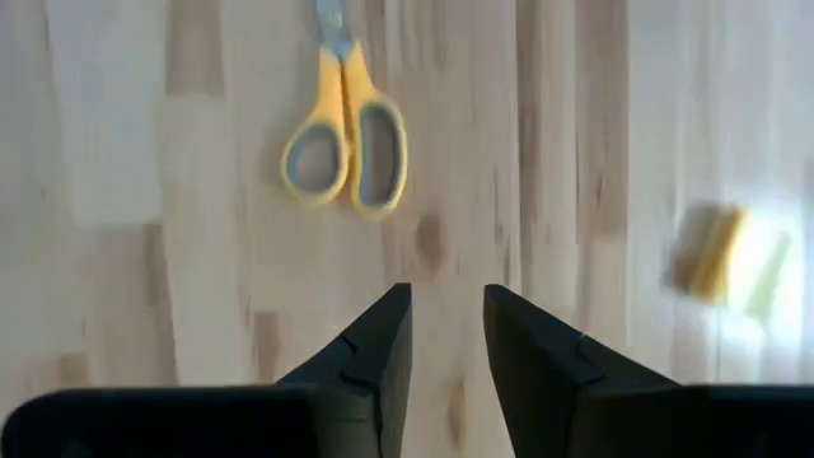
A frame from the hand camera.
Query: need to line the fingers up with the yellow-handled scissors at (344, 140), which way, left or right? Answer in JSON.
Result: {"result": "left"}
